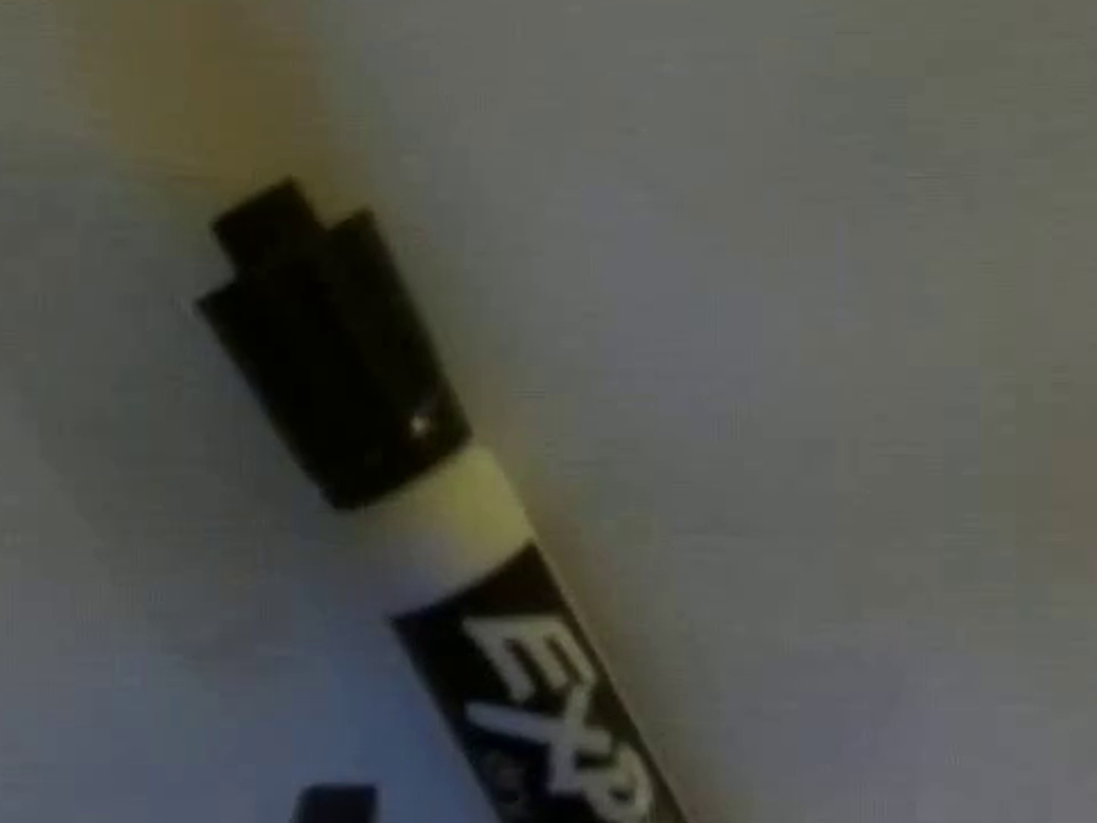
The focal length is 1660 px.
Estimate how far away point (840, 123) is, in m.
0.158
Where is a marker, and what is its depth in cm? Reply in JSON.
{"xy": [313, 315], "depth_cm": 15.1}
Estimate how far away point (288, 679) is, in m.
0.171
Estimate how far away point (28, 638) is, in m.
0.170
